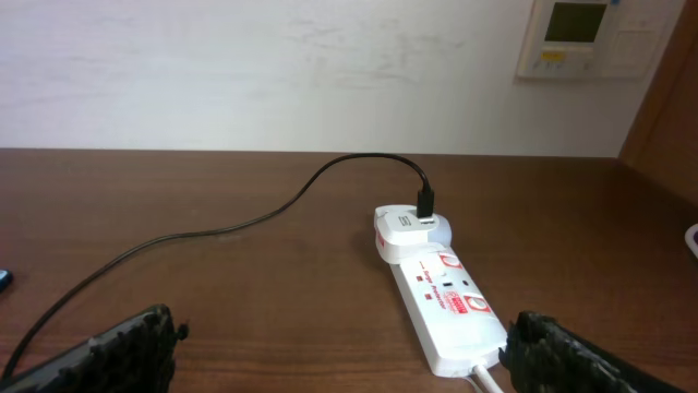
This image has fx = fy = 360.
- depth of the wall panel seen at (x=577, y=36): 54.7 cm.
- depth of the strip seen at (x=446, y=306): 29.3 cm.
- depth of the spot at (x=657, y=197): 53.2 cm.
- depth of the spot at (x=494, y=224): 45.0 cm.
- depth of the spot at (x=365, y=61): 55.5 cm.
